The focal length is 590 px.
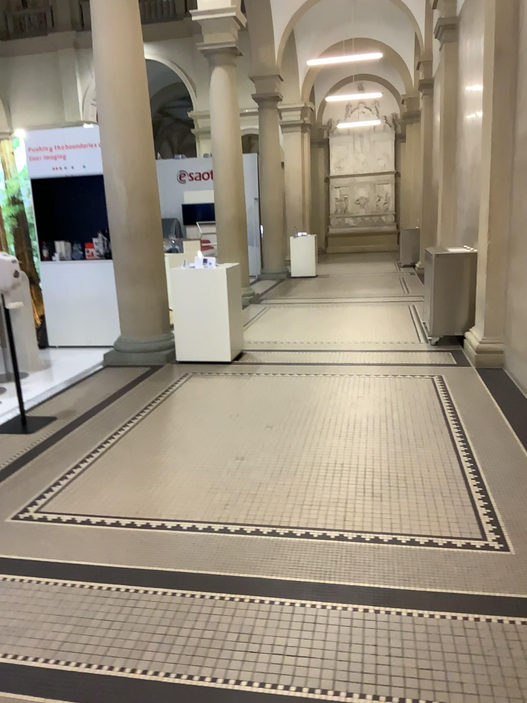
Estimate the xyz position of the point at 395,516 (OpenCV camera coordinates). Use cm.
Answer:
(65, 85, 288)

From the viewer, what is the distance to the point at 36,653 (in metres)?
2.07

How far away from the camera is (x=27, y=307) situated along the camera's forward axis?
4.47 metres

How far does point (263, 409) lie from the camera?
4.55 m

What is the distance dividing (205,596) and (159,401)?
2660 millimetres

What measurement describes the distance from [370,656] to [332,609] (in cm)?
26

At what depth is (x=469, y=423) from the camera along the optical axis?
407 cm

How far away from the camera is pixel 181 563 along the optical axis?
258 cm

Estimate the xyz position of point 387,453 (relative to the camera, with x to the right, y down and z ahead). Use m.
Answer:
(0.78, 0.68, 3.65)

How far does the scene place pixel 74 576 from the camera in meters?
2.51

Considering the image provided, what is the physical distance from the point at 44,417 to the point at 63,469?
1.06 m

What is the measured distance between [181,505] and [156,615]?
89 centimetres

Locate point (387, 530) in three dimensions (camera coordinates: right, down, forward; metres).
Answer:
(0.59, 0.88, 2.77)

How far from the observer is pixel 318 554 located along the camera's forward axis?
8.52 ft

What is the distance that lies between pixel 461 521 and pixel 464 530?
0.07 meters

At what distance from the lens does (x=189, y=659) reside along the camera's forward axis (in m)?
2.01

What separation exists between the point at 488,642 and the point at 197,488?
1715 mm

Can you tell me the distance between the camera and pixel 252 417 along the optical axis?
438 centimetres
